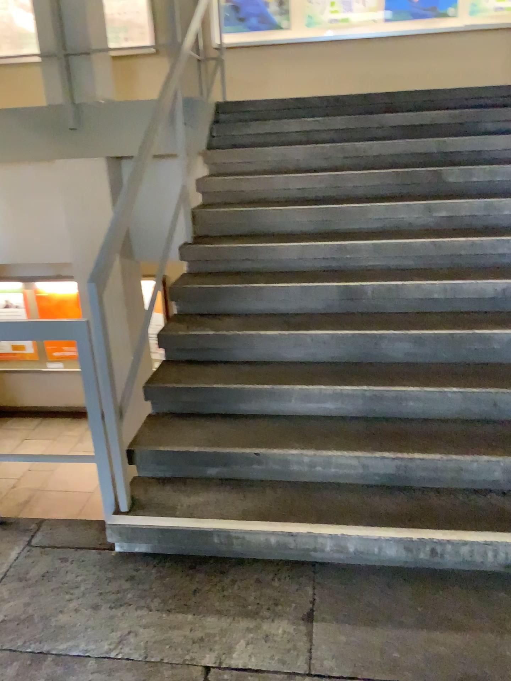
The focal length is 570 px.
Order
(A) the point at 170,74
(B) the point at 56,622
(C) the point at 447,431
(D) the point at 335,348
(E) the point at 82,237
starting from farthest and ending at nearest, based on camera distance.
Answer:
(E) the point at 82,237, (A) the point at 170,74, (D) the point at 335,348, (C) the point at 447,431, (B) the point at 56,622

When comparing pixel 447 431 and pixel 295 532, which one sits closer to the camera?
pixel 295 532

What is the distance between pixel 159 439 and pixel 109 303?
1.75m

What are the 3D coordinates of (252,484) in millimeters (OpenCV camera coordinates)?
(-6, 639, 2393)

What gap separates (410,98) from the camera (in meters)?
4.12

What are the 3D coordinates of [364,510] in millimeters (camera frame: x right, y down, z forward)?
(429, 692, 2205)

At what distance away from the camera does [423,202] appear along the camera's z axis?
132 inches

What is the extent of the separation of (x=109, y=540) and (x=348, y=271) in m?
1.82

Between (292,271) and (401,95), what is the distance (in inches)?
77.2

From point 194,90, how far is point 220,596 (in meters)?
3.18

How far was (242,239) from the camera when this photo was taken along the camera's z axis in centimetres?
338

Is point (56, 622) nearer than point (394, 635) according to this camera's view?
No

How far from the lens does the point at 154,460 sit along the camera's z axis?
245 centimetres

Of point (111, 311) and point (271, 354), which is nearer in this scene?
point (271, 354)

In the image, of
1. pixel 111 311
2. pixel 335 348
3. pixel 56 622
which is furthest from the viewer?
pixel 111 311

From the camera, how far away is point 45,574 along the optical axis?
217 centimetres

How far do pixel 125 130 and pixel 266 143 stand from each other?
0.98 meters

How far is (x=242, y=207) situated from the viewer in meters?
3.50

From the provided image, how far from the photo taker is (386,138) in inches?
151

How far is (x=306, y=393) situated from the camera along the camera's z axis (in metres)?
2.56

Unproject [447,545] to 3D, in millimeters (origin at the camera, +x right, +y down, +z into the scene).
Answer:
(697, 768, 2049)

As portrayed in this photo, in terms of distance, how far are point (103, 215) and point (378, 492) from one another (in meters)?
2.86

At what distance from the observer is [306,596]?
2004mm
